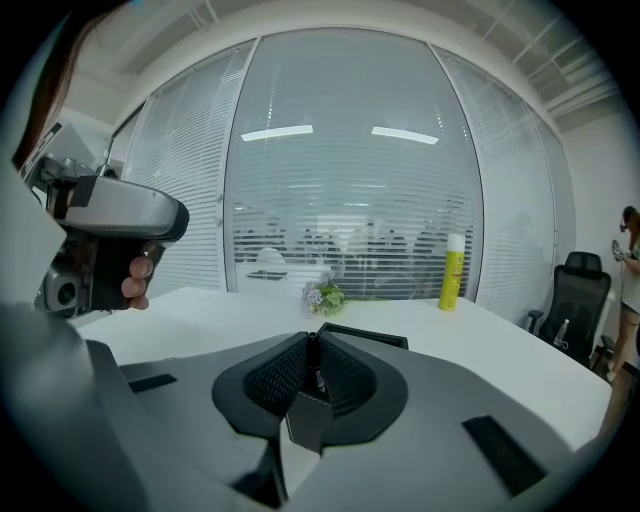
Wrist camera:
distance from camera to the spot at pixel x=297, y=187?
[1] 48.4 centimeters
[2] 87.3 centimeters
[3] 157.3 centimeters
1
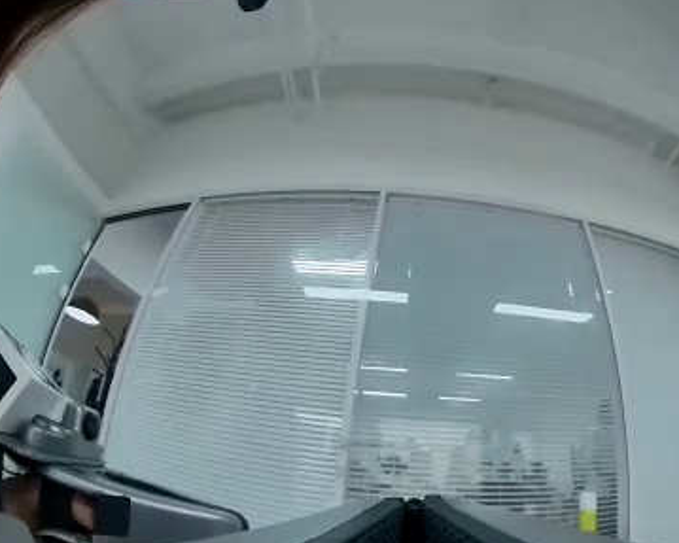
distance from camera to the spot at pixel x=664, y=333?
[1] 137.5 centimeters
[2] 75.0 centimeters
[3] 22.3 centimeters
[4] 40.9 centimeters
2
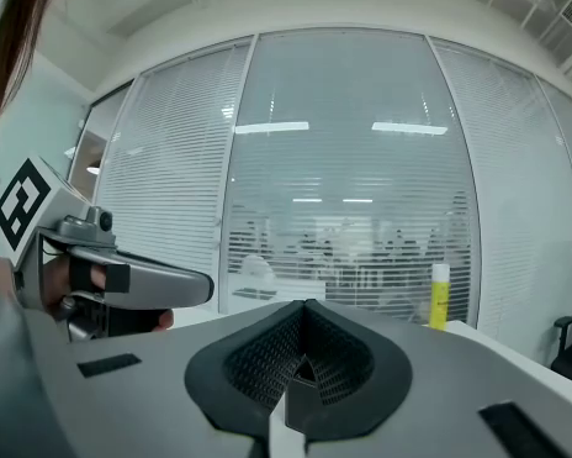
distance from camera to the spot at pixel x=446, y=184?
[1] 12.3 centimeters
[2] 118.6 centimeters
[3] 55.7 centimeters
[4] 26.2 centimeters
3
